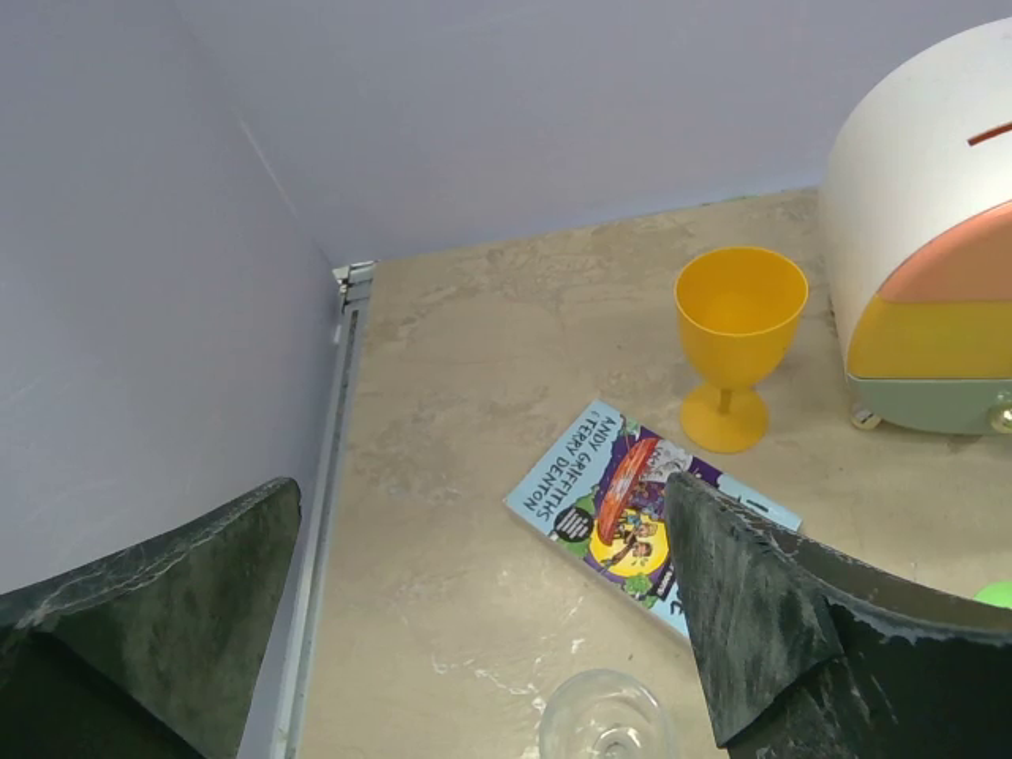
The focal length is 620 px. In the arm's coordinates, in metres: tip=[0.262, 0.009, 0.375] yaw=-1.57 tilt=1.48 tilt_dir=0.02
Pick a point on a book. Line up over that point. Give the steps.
Book: pixel (592, 497)
Going straight down, the gripper lands at: (605, 721)
Offset right in the image ≈ 0.006 m (measured in the arm's xy plane; from this camera angle, the point appears left of the landing spot)
Offset up in the image ≈ 0.161 m
Image right, in the arm's axes = (cos(yaw), sin(yaw)) = (cos(-1.57), sin(-1.57)) = (0.001, -1.000)
Image up, in the arm's axes = (-sin(yaw), cos(yaw)) = (1.000, 0.001)
Move = offset right · image right + offset up · image up = 0.006 · (0.001, -1.000) + 0.161 · (1.000, 0.001) = (0.161, -0.006) m
Target = tip + move = (0.262, 0.009) + (0.161, -0.006) = (0.423, 0.003) m
Length of the move = √(0.161² + (-0.006)²) = 0.161 m
Lined up before moving (within 0.02 m)? 0.161 ≥ 0.02, so no
